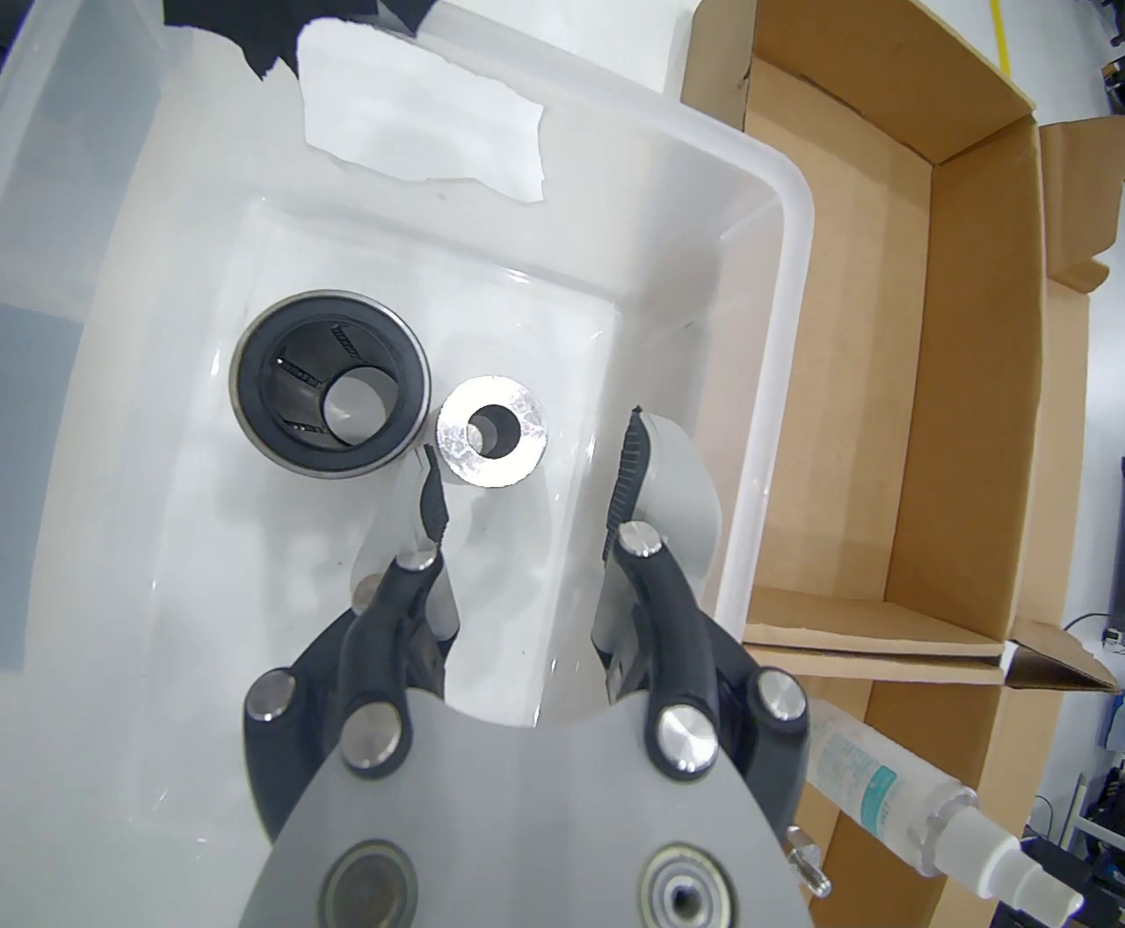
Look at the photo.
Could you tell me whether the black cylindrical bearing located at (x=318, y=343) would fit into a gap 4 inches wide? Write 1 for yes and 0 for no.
1
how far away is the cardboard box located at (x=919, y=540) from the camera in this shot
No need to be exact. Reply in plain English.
Depth: 10 inches.
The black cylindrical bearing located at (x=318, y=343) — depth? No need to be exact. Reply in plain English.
Roughly 5 inches.
